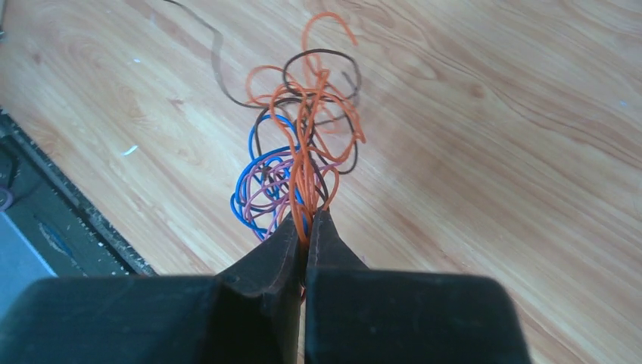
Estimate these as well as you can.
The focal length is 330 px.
1. Let me know whether point (315,86) is farther from the camera than 8 inches. Yes or no?
Yes
2. Give me the direct distance from point (283,14) to point (353,105). Answer in inches.
4.0 inches
3. How much distance lies between point (355,202) and point (561,74), point to point (inches)?
6.7 inches
4. How far off is point (353,105) from whoever took this picture (inches)?
10.7 inches
